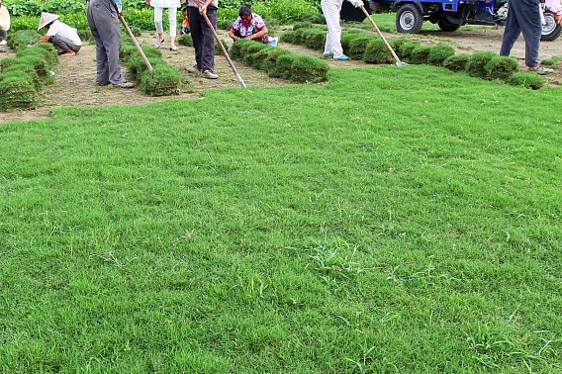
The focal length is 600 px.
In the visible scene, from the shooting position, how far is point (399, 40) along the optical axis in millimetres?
11319

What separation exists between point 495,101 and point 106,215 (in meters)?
5.08

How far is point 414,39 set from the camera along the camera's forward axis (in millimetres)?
13015

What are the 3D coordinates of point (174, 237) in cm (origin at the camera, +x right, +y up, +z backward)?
(-66, -32, -364)

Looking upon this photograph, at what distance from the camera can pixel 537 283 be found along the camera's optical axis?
3286 millimetres

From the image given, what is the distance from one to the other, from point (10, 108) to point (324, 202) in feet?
14.9

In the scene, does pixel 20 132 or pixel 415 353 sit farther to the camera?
pixel 20 132

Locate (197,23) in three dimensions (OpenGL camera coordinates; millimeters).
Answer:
(-1271, 2387, -9128)

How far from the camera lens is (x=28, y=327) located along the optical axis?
270 centimetres

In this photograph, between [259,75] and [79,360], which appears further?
[259,75]

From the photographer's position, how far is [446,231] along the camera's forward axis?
387 cm

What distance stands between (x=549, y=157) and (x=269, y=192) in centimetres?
245

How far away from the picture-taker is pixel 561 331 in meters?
2.86

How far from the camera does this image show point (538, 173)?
4.88m

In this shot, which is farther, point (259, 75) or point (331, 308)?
point (259, 75)

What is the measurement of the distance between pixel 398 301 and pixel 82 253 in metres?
1.79

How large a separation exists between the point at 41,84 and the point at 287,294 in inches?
258

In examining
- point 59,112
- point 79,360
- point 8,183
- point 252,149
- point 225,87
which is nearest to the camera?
point 79,360

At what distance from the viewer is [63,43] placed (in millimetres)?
12258

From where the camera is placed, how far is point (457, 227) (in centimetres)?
393

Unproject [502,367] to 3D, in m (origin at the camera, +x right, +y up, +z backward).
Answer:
(0.92, -0.77, -2.59)

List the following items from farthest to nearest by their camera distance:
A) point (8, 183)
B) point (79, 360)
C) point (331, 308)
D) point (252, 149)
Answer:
point (252, 149)
point (8, 183)
point (331, 308)
point (79, 360)

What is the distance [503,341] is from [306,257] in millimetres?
1127
